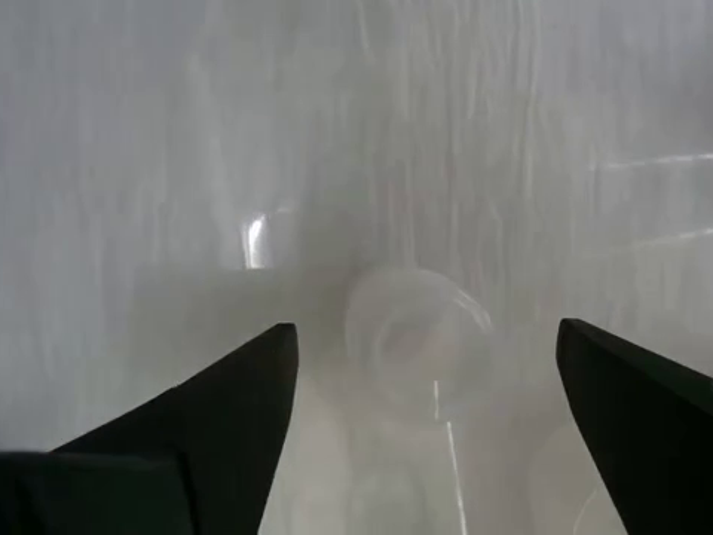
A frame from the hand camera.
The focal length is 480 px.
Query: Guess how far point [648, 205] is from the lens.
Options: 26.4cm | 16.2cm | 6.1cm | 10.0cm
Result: 16.2cm
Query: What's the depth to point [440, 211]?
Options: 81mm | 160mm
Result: 160mm
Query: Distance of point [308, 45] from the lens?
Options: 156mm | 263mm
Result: 156mm
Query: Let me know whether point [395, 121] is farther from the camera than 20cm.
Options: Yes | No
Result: No
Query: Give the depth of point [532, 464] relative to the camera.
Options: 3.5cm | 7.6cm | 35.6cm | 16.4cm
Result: 16.4cm
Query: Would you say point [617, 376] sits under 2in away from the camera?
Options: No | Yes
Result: No
